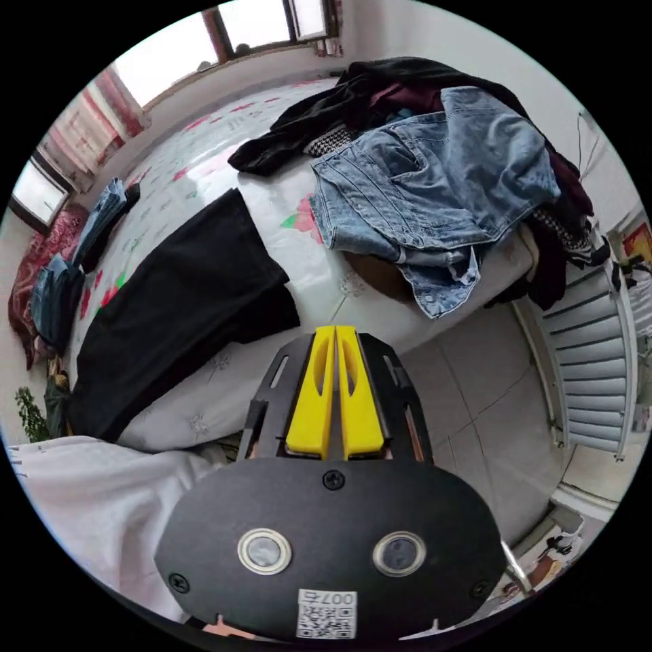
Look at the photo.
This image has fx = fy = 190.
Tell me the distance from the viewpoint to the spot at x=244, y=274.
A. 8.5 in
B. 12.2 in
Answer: A
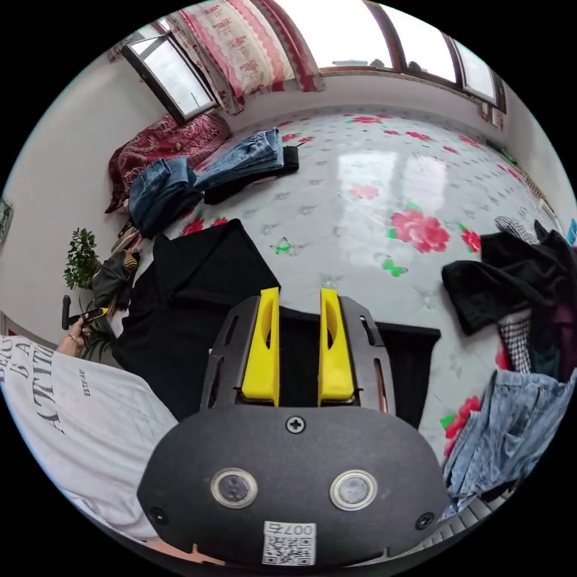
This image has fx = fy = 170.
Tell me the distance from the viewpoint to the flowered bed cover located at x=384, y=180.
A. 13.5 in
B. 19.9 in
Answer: A
